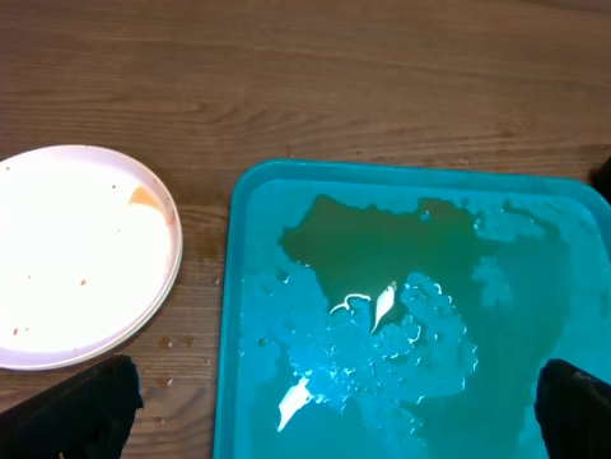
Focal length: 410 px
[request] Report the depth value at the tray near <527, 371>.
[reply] roughly 35.8 cm
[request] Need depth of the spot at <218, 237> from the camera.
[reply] roughly 38.6 cm
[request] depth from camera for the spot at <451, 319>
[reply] roughly 37.2 cm
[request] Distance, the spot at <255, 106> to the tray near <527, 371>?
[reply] roughly 37.9 cm
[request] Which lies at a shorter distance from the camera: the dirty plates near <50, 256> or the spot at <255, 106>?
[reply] the dirty plates near <50, 256>
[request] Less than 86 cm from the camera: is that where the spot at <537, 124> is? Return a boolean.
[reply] true
